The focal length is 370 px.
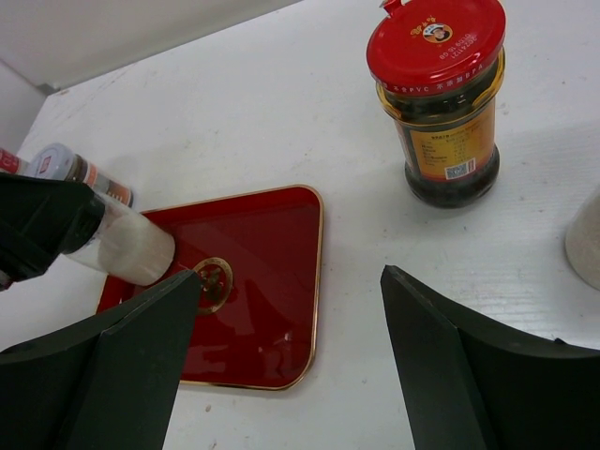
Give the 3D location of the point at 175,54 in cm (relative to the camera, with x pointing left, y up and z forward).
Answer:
(19.4, 26.7, 56.3)

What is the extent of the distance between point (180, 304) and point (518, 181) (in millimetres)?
252

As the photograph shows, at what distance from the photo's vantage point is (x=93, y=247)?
306mm

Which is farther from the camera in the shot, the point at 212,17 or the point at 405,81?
the point at 212,17

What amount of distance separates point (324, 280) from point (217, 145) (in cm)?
22.2

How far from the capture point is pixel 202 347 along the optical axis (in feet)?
1.038

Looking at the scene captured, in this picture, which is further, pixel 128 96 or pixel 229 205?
pixel 128 96

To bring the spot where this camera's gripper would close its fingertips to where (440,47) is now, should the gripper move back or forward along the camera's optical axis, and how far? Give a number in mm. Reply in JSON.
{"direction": "forward", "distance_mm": 24}

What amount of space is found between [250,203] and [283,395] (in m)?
0.170

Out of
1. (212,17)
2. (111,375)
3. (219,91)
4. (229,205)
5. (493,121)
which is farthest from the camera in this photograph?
(212,17)

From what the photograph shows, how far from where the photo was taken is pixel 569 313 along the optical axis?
0.221 meters

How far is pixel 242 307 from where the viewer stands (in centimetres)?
31.6

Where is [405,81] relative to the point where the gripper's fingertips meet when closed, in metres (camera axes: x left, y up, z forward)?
(-0.055, 0.090, 0.026)

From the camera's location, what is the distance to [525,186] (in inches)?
10.38

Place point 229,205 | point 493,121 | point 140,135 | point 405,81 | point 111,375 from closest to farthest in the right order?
point 111,375 → point 405,81 → point 493,121 → point 229,205 → point 140,135

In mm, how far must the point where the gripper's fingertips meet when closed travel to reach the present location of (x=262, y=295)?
170

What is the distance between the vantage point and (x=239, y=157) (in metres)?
0.401

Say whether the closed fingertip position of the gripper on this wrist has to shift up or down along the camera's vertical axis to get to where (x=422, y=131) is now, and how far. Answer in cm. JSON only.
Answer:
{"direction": "up", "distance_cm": 7.3}

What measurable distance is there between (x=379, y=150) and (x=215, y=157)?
190 millimetres

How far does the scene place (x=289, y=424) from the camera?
0.856 ft

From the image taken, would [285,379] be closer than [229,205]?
Yes

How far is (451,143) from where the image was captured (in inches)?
8.31

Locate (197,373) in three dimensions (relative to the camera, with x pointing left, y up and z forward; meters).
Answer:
(0.088, -0.122, 0.308)

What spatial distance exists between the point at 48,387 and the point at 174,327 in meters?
0.060

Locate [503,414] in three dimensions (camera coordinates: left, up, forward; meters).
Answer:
(-0.034, -0.032, 0.062)

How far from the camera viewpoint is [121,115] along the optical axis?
0.553 meters

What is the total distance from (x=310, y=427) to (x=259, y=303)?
4.07 inches
